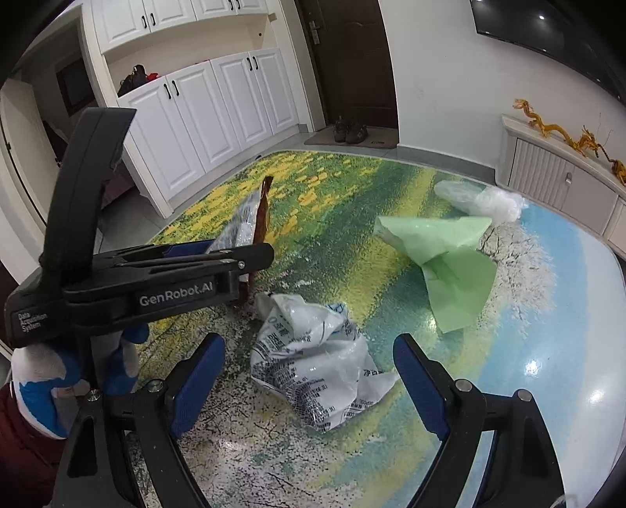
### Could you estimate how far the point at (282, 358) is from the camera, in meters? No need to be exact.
0.10 meters

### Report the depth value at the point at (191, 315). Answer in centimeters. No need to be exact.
18 centimeters

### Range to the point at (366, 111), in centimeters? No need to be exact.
171 centimeters

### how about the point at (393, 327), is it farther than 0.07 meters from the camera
Yes

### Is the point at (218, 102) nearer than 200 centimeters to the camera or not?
Yes

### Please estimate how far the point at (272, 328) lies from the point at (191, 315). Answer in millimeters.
101 millimeters

